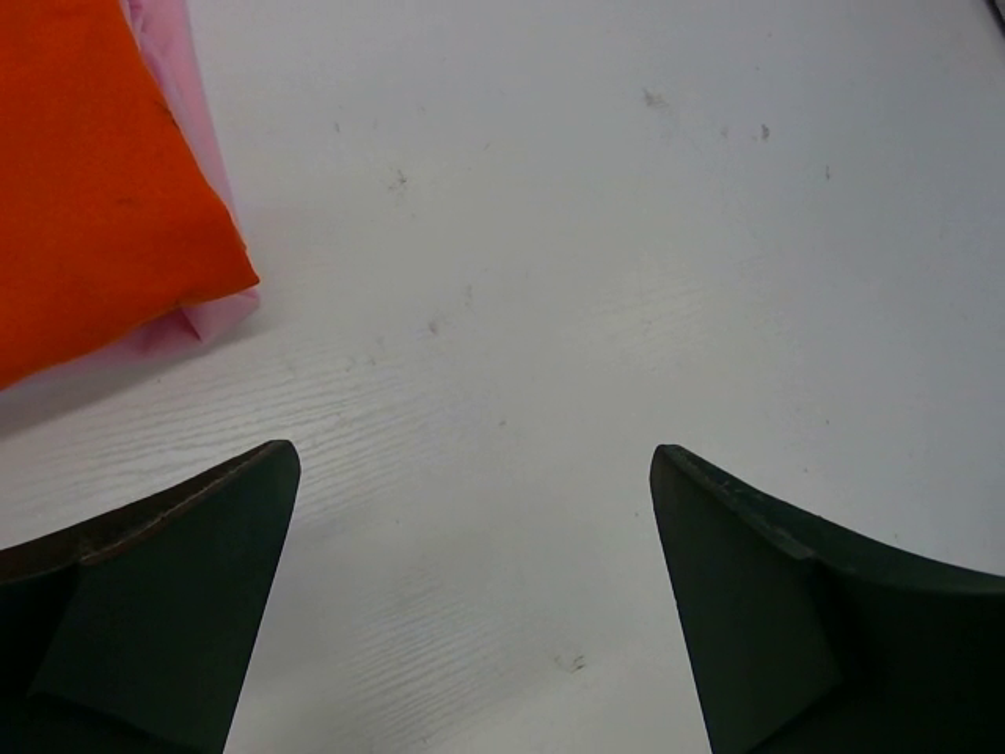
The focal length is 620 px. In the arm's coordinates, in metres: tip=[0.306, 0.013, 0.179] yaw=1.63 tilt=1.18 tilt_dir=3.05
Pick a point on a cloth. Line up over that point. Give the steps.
Cloth: at (123, 258)
Going straight down, the gripper lands at: (372, 508)
Gap right in the picture ≈ -0.103 m
Gap up in the picture ≈ 0.077 m
Picture right, in the arm's axes = (cos(yaw), sin(yaw)) = (cos(1.63), sin(1.63)) = (-0.059, 0.998)
Picture up, in the arm's axes = (-sin(yaw), cos(yaw)) = (-0.998, -0.059)
Move = gap right × picture right + gap up × picture up = -0.103 × (-0.059, 0.998) + 0.077 × (-0.998, -0.059) = (-0.071, -0.107) m
Goal = tip + move = (0.306, 0.013) + (-0.071, -0.107) = (0.235, -0.094) m
Length of the move = √((-0.071)² + (-0.107)²) = 0.128 m
Lined up before moving (within 0.02 m)? 0.128 ≥ 0.02, so no
